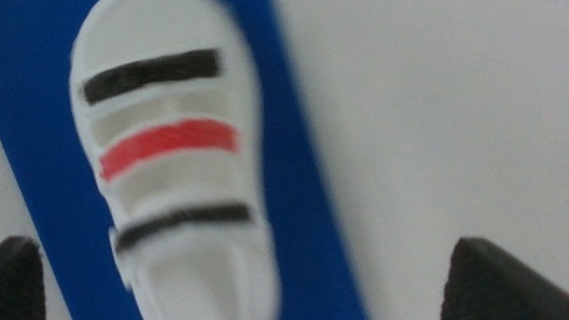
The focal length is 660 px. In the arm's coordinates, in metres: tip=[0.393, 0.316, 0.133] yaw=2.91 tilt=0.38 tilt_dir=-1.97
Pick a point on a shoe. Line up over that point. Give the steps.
Shoe: at (171, 174)
Spot straight below the gripper: (211, 230)
Offset right in the picture ≈ -0.011 m
Offset up in the picture ≈ 0.016 m
Picture right, in the arm's axes = (cos(yaw), sin(yaw)) = (cos(2.91), sin(2.91)) = (-0.973, 0.230)
Picture up, in the arm's axes = (-sin(yaw), cos(yaw)) = (-0.230, -0.973)
Move = offset right × picture right + offset up × picture up = -0.011 × (-0.973, 0.230) + 0.016 × (-0.230, -0.973) = (0.007, -0.018) m
Goal = tip + move = (0.393, 0.316) + (0.007, -0.018) = (0.400, 0.298) m
Length of the move = √(0.007² + (-0.018)²) = 0.019 m
Lined up before the move (within 0.02 m)? 0.019 < 0.02, so yes
